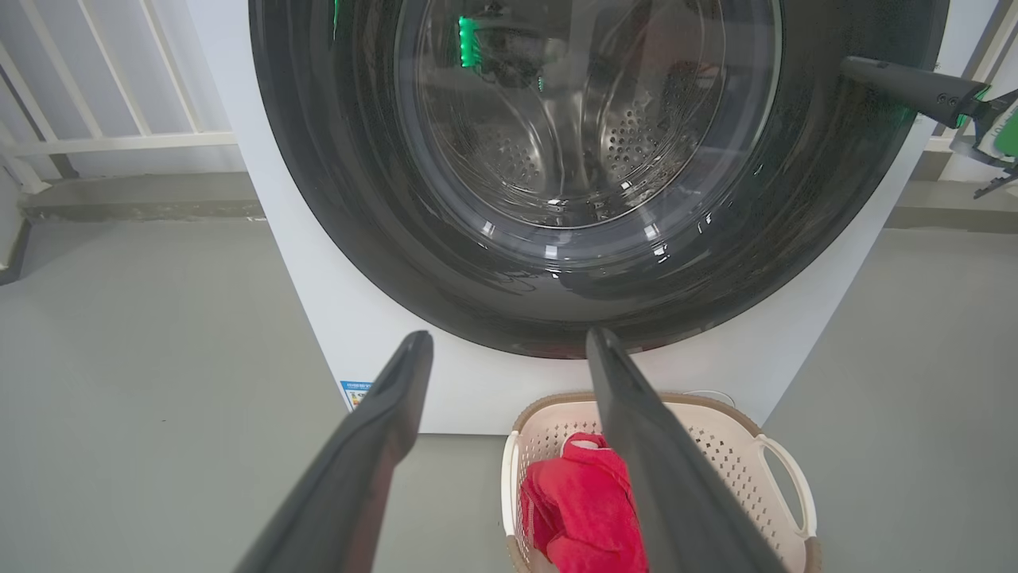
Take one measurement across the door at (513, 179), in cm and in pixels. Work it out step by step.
True size ≈ 46.2 cm
Opposite edges: (294, 179), (880, 179)
Size in the image = 880 − 294 = 586 px
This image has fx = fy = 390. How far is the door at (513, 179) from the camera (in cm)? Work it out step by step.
Depth = focal length × true size ÷ size in the image = 390 × 46.2 ÷ 586 = 30.7 cm
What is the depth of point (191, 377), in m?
0.707
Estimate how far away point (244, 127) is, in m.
0.335
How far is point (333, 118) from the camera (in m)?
0.306
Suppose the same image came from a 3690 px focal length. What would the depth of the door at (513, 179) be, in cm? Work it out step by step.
Depth = focal length × true size ÷ size in the image = 3690 × 46.2 ÷ 586 = 290.9 cm
